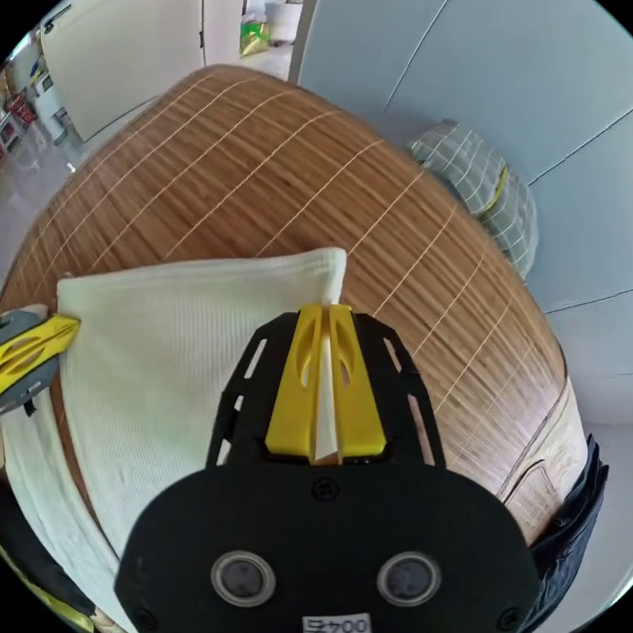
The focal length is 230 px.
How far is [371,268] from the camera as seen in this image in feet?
0.548

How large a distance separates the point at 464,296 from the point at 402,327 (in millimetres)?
66

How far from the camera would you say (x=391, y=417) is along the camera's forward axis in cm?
6.4

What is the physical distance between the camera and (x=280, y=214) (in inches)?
6.48

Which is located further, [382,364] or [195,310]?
[195,310]

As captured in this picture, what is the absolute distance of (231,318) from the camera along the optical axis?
0.148 m

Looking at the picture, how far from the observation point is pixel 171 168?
159 mm

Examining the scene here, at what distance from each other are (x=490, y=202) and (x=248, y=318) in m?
0.413

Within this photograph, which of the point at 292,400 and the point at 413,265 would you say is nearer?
the point at 292,400

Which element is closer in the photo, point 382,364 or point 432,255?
point 382,364

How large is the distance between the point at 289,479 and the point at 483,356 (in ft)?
0.653

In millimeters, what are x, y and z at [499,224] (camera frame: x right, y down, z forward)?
(308, -157, 291)

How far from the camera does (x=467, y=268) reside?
0.555 ft

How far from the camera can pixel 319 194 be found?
0.166 m

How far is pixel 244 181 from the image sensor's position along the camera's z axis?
16.4 cm

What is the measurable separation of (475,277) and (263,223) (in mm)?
183

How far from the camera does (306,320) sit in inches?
4.12

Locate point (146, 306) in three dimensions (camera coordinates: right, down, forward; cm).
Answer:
(-12.1, -0.7, 13.8)

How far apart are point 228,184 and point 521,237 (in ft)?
1.492

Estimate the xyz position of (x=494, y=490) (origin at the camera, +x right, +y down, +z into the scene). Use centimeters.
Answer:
(20.0, 20.1, 16.5)

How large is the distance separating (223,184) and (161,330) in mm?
123
